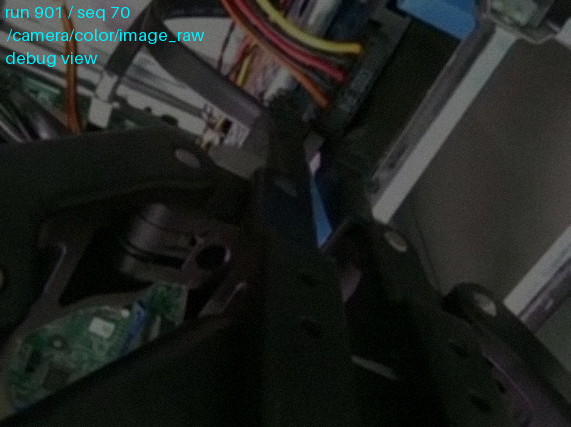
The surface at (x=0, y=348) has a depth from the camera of 2.7 inches.
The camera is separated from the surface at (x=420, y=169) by 6.5 inches.
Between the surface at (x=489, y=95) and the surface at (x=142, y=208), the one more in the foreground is the surface at (x=142, y=208).
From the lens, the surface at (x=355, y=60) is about 5.8 inches away.
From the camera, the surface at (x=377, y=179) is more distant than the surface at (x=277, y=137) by 1.2 inches.
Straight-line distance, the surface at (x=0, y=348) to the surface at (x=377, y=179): 4.6 inches.
